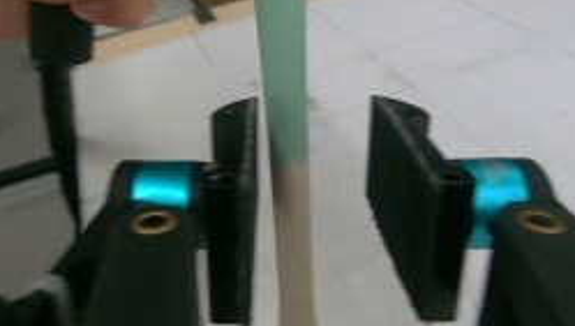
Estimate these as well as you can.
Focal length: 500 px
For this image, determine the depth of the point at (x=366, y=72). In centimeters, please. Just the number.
40.1
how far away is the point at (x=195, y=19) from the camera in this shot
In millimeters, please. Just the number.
553
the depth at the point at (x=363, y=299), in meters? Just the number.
0.245
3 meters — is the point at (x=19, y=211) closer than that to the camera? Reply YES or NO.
YES
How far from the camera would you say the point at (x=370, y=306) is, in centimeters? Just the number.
24.2
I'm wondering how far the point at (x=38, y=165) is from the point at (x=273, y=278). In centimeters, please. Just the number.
135.5
